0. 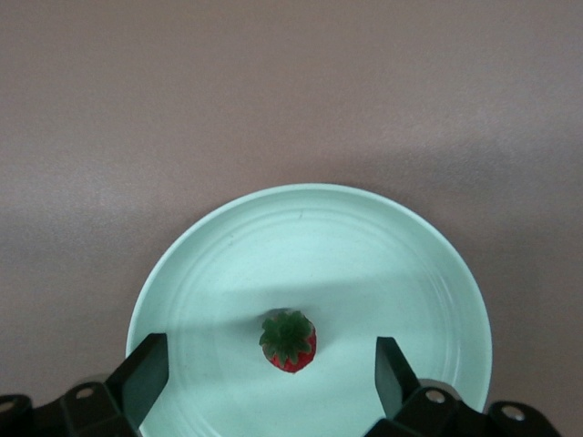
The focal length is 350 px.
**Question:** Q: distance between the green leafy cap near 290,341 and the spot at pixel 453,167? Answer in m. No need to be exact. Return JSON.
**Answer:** {"value_m": 0.14}

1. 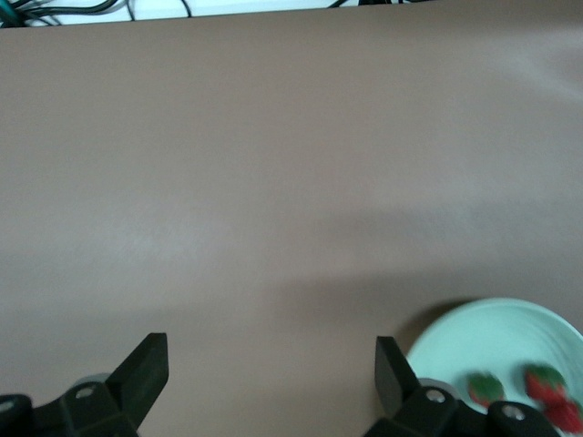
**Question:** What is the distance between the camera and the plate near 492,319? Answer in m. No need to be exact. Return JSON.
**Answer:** {"value_m": 0.34}

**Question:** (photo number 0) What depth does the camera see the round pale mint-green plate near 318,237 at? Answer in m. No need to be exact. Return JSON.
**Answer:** {"value_m": 0.20}

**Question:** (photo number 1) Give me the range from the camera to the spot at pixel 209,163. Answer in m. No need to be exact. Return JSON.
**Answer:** {"value_m": 0.35}

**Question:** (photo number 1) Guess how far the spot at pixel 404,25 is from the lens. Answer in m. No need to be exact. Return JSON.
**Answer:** {"value_m": 0.36}

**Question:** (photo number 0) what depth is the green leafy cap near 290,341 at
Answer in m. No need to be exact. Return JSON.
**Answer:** {"value_m": 0.19}

